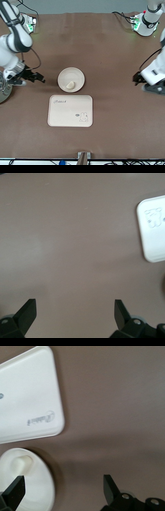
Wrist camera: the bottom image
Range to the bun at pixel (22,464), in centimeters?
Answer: roughly 33.9 centimeters
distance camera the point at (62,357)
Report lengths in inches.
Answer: roughly 12.1 inches
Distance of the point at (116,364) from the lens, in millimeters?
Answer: roughly 270 millimeters
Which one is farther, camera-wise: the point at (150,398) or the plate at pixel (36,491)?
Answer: the plate at pixel (36,491)
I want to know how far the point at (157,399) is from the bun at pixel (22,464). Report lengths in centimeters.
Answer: roughly 34.2 centimeters
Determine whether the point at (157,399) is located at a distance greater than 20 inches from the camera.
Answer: no
